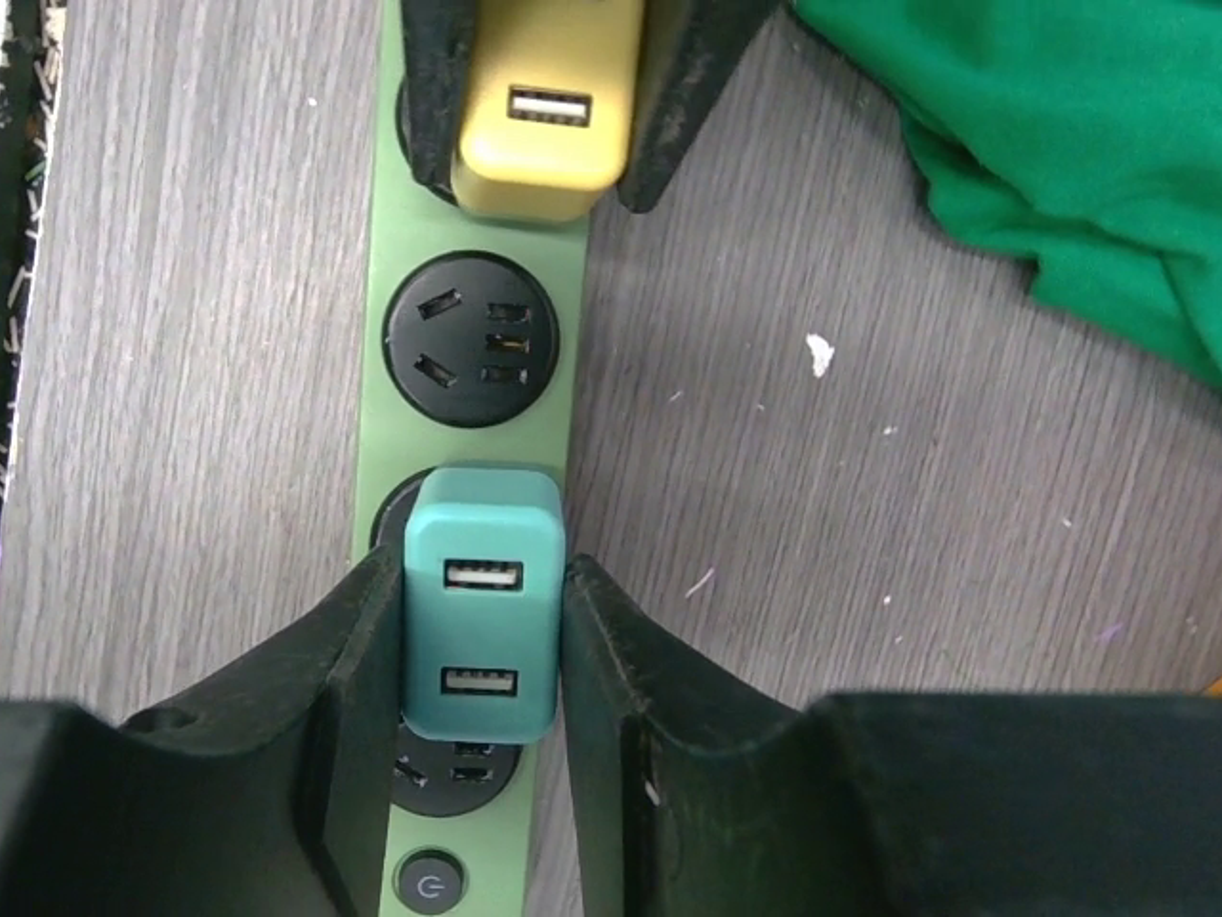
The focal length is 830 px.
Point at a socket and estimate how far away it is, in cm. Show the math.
Location: (468, 333)
Opposite edges: (471, 251), (471, 426)
Size in the image = 426 − 251 = 175 px
Real size ≈ 3.6 cm
Depth = focal length × real size / size in the image = 830 × 3.6 / 175 = 17.1 cm
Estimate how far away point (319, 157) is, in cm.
19.3
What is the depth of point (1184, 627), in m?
0.22
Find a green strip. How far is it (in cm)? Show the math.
Location: (419, 228)
Opposite edges: (369, 277), (581, 289)
Size in the image = √((581 − 369)² + (289 − 277)²) = 212 px
Real size ≈ 4.4 cm
Depth = focal length × real size / size in the image = 830 × 4.4 / 212 = 17.2 cm
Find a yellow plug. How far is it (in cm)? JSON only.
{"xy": [543, 151], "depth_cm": 12.2}
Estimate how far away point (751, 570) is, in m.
0.21
